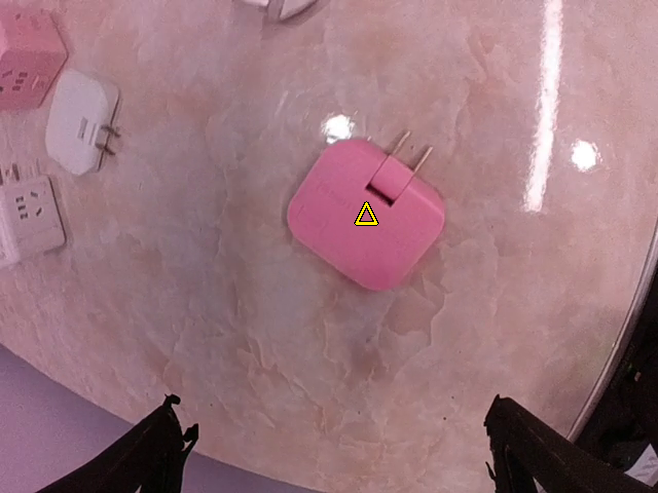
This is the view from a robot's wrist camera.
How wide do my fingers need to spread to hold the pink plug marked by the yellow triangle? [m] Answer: 0.065 m.
